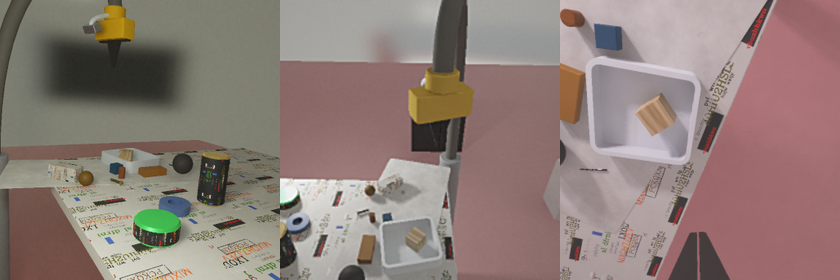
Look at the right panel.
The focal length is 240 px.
### Determine whether the tray located at x=630, y=94 is positioned to the right of the gripper in the frame.
A. Yes
B. No
B

### Depth to the tray located at x=630, y=94, please.
A. 40 centimeters
B. 85 centimeters
C. 18 centimeters
A

### How far forward is the drill bit located at x=593, y=169, measured from the fingertips along where the gripper points?
A. 22 centimeters
B. 32 centimeters
B

### Do I correct left or right to get aligned with the drill bit located at x=593, y=169?
A. left
B. right
A

